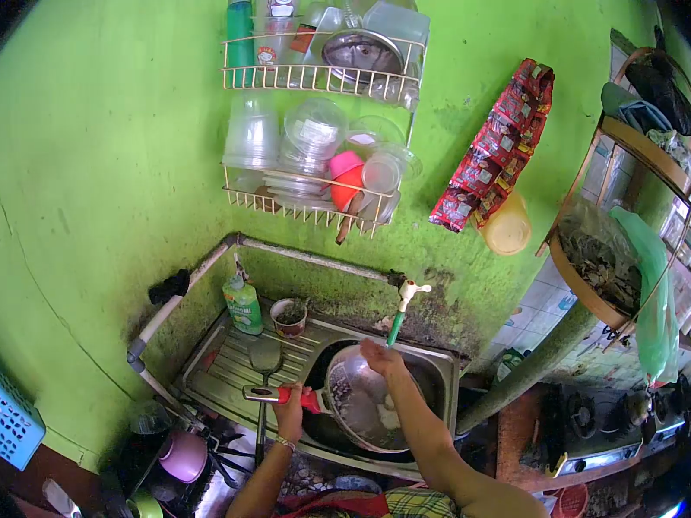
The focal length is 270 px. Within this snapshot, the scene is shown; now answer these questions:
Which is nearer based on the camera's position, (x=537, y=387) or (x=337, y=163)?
(x=337, y=163)

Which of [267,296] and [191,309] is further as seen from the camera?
[267,296]

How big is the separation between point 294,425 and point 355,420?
0.281 metres

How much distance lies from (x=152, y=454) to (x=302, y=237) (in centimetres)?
65.4

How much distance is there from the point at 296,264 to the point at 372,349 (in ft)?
0.998

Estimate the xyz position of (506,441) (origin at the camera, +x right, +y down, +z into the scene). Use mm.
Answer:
(588, 658, 660)

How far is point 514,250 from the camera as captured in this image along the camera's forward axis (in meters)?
0.419

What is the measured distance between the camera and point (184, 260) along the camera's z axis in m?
0.548

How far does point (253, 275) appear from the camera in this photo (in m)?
0.810

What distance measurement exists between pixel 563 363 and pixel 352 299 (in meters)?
0.966

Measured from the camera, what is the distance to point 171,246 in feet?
1.619

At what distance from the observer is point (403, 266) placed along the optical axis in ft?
2.023

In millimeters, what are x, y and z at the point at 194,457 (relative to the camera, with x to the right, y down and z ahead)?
(-320, 414, 369)

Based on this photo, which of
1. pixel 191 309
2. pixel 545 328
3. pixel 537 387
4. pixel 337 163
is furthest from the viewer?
pixel 537 387

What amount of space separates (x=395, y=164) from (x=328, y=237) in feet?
0.929

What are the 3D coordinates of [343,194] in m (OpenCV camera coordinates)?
(-0.003, -0.111, 0.451)

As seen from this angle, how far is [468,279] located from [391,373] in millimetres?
285

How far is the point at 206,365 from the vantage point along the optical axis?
0.631 meters

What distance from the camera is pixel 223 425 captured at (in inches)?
31.48

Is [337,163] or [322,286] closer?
[337,163]

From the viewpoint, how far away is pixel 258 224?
0.679 meters

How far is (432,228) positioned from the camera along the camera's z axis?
0.543 meters

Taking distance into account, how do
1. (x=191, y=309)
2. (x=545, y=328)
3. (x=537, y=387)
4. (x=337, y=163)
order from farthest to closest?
(x=537, y=387), (x=545, y=328), (x=191, y=309), (x=337, y=163)
